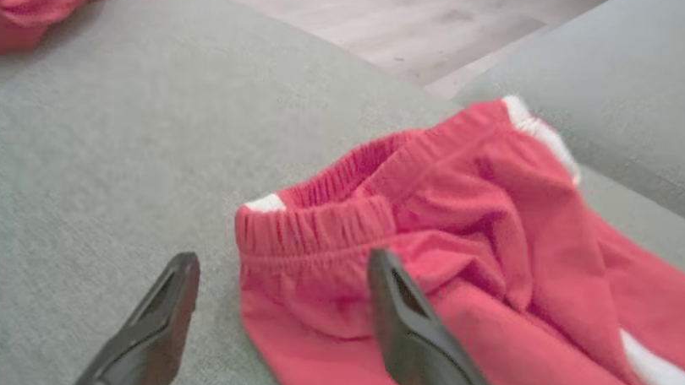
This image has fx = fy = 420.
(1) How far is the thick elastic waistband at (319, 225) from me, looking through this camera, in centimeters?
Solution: 13.1 centimeters.
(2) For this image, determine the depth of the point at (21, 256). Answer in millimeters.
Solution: 143 millimeters.
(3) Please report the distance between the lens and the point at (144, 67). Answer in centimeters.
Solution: 26.4 centimeters.
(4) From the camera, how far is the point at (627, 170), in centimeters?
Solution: 44.0 centimeters.
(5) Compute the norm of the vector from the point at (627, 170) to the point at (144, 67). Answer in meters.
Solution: 0.440 meters.
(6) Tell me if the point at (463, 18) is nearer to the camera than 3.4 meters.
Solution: Yes.
